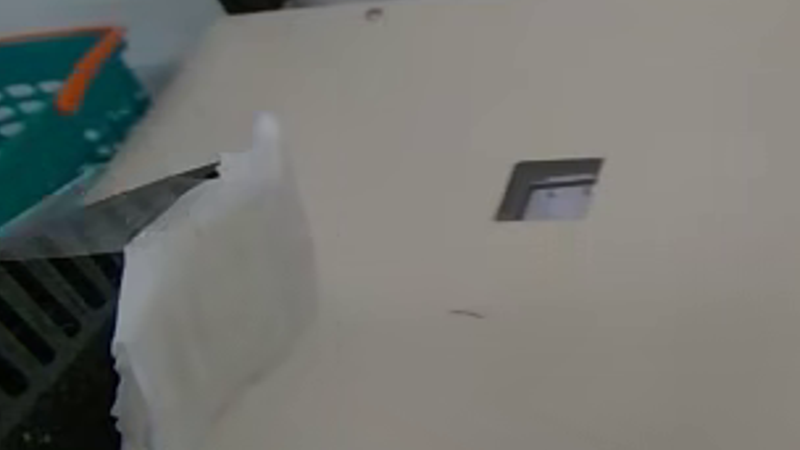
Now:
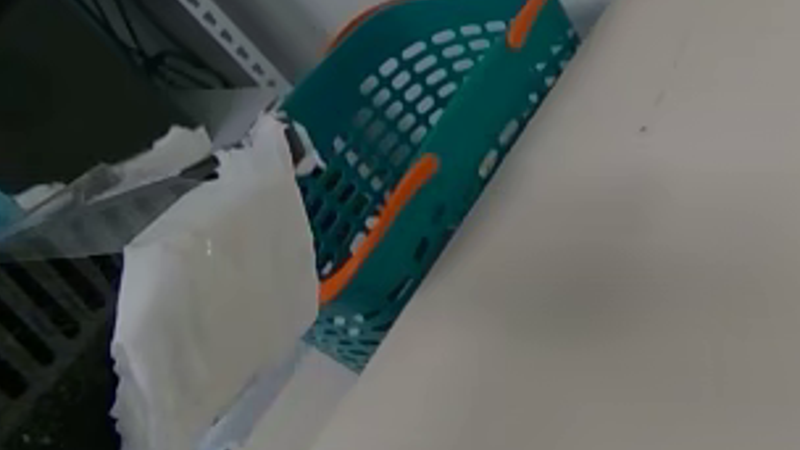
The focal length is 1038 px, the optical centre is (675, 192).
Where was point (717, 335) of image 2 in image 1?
[286, 412]
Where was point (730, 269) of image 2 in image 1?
[302, 342]
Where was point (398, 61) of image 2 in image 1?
out of view
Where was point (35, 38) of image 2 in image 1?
out of view
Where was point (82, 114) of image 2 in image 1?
out of view
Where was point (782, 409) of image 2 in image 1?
out of view
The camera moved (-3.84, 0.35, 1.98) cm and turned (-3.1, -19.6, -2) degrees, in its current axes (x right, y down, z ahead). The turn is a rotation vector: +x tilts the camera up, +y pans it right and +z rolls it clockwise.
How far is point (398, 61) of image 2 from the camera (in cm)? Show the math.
Match in image 1: out of view, so can't triangulate
Depth ~ 105.1 cm
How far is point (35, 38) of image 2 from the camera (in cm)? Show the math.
Match in image 1: out of view, so can't triangulate
Depth ~ 119.9 cm
